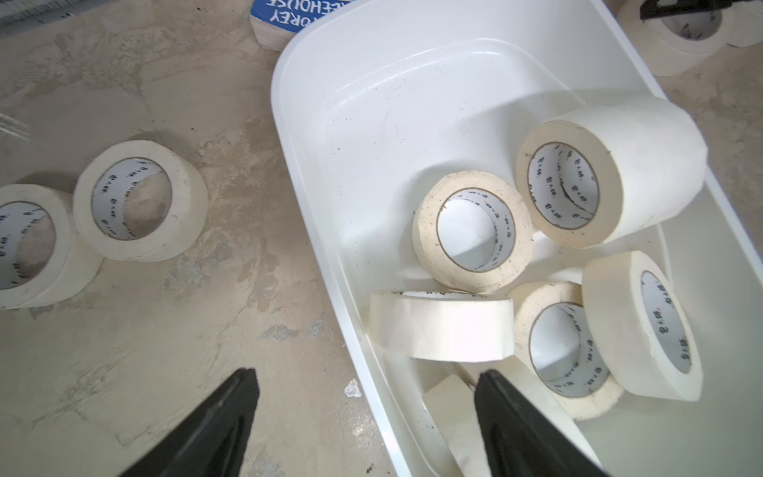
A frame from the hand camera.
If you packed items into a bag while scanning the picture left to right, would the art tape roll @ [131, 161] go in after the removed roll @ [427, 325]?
No.
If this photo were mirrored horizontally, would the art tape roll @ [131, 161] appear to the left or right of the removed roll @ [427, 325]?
Right.
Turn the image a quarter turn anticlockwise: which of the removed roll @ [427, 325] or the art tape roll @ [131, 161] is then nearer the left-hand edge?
The art tape roll.
